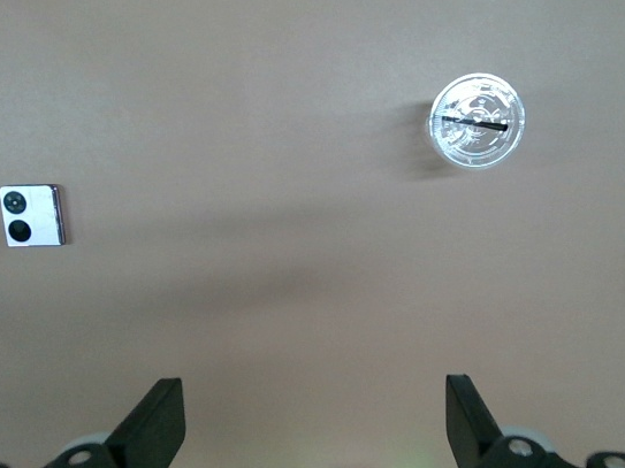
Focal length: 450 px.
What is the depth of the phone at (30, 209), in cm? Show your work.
Real span ≈ 8.4 cm
Endpoints: (28, 185), (35, 245)
Span in pixels = sqrt((35 - 28)^2 + (245 - 185)^2) = 60 px
Distance = focal length * real span / span in pixels = 450 * 8.4 / 60 = 63.0 cm
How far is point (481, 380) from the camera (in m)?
0.660
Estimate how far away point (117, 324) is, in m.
0.659
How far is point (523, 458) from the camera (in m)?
0.100
